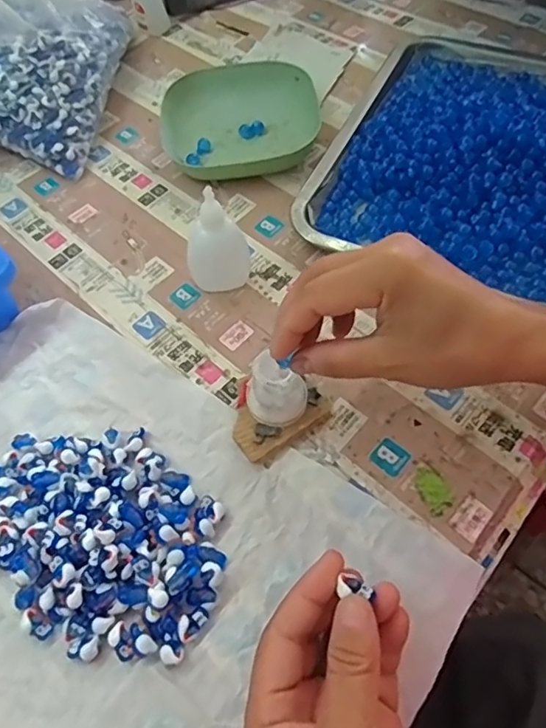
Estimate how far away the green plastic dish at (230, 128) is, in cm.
53.4
